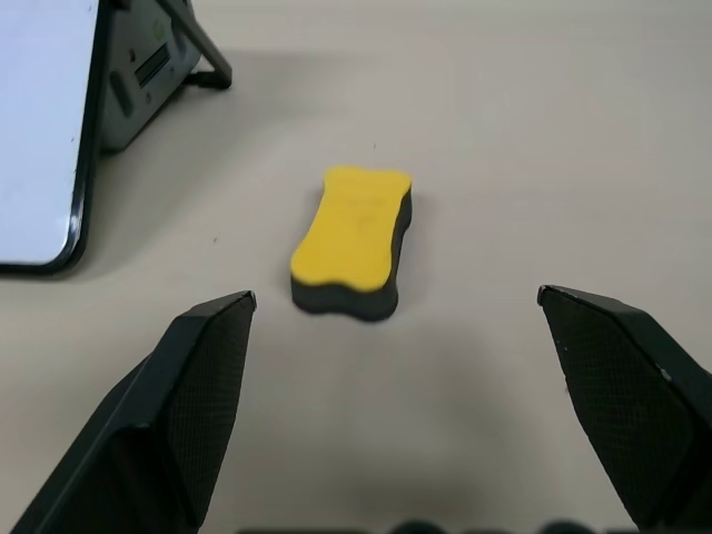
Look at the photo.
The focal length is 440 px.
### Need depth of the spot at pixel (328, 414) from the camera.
approximately 12 cm

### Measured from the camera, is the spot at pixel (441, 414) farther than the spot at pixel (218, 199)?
no

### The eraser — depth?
approximately 15 cm

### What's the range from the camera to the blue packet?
blue packet not found

